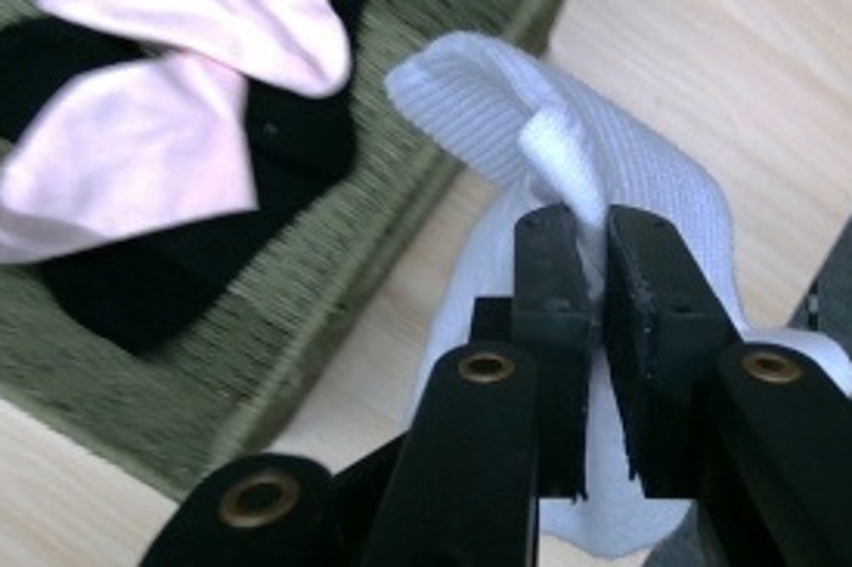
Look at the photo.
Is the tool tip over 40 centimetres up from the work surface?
Nope.
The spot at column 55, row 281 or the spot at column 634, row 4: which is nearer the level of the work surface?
The spot at column 634, row 4.
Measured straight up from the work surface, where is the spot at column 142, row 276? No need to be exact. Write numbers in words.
Two centimetres.
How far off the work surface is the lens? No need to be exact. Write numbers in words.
Thirty-six centimetres.
